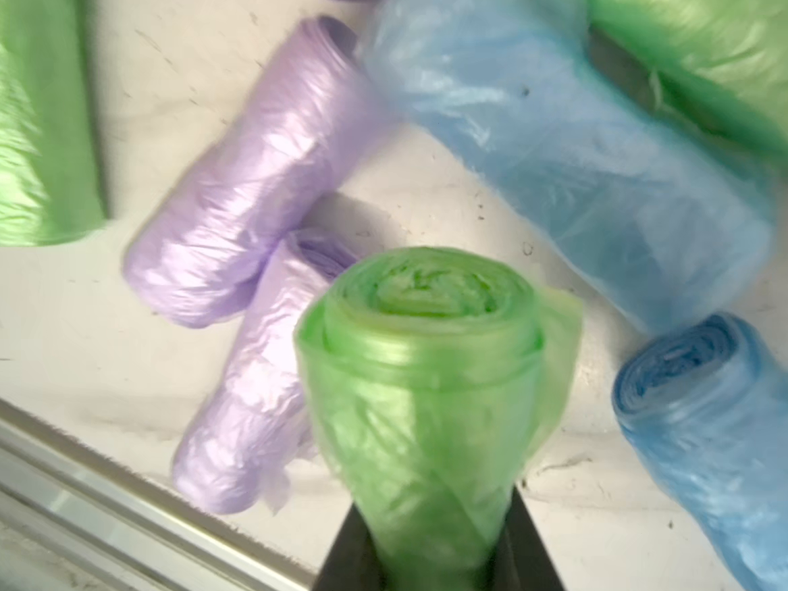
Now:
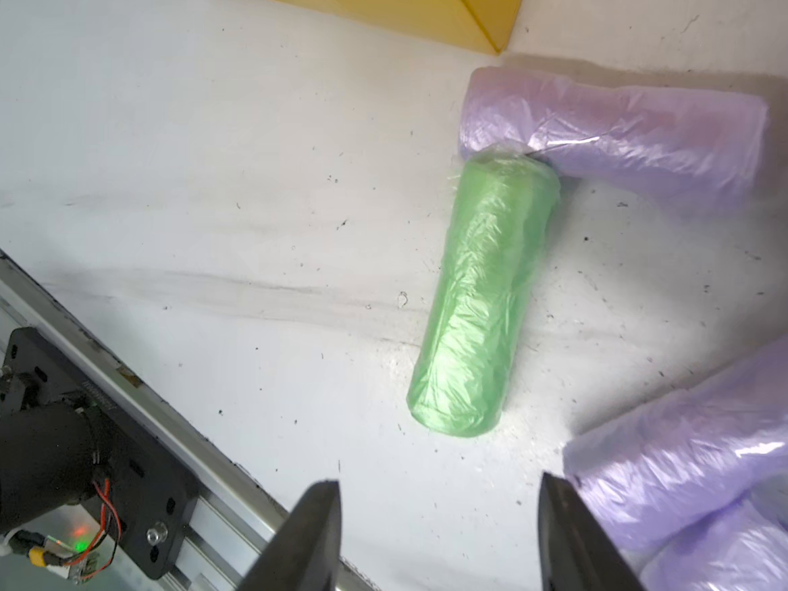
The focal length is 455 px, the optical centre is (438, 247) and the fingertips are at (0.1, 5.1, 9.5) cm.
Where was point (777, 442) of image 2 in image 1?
[271, 164]
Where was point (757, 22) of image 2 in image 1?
out of view
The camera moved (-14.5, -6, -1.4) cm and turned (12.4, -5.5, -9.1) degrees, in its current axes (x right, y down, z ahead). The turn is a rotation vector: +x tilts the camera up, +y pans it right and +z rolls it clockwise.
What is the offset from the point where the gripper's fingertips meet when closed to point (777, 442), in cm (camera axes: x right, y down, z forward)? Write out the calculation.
In image 1: (271, 164)
Lens distortion: small
Without the rotation = (271, 164) rotated by (-12.4, 5.5, 9.1) degrees = (329, 243)
Parallax in x = 329 − 777 = -448 px
Pixels from centre = 329 − 438 = -109 px
Depth = (focal length × move right − pixels from centre × move ahead) ÷ parallax = (455 × (-14.5) − (-109) × (-1.4)) ÷ (-448) = (-6597.5 − 152.6) ÷ (-448) = -6750.1 ÷ (-448) = 15.1 cm
Right of the camera ≈ 11.3 cm
Down from the camera ≈ 6.1 cm
From the fingertips = (right, down, depth) − fingertips = (11.3, 6.1, 15.1) − (0.1, 5.1, 9.5) = (11.2, 1.0, 5.6) cm
Would the fingertips close on that exact spot? no
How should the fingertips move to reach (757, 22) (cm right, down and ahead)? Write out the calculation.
In image 1: out of view, so can't triangulate
Estimated depth ≈ 17.9 cm
Right of the camera ≈ 12.6 cm
Down from the camera ≈ -8.3 cm
From the fingertips = (right, down, depth) − fingertips = (12.6, -8.3, 17.9) − (0.1, 5.1, 9.5) = (12.5, -13.4, 8.4) cm
Would the fingertips close on that exact spot? no
